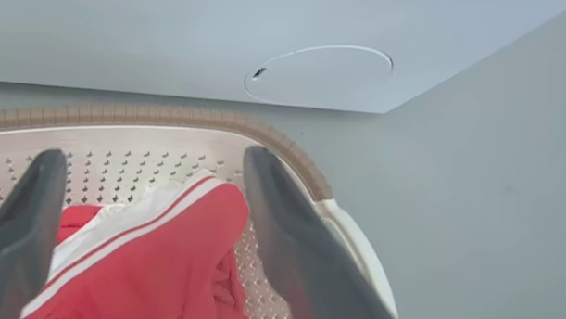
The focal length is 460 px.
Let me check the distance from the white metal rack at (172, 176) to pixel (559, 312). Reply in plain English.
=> I don't see the white metal rack anywhere in the frame.
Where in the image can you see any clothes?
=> (132, 295)
